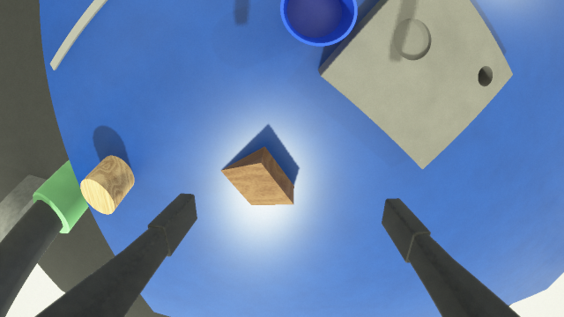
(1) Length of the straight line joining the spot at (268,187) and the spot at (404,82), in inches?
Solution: 5.4
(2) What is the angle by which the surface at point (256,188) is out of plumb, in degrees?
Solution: 63
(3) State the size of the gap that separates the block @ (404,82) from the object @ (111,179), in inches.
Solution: 8.4
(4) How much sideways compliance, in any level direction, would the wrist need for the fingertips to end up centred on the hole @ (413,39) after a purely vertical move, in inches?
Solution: 4.5
